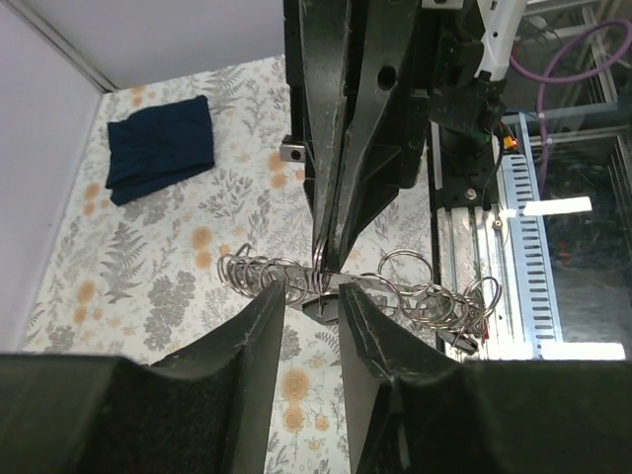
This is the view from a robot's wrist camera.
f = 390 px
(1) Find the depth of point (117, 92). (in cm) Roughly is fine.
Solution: I'd say 86 cm.
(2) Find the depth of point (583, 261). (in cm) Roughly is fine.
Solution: I'd say 45 cm.
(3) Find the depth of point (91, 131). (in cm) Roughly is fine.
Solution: I'd say 84 cm.
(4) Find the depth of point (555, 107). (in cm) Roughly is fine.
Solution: I'd say 54 cm.
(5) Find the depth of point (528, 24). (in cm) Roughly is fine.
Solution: I'd say 62 cm.
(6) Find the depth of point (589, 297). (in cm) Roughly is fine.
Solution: I'd say 44 cm.
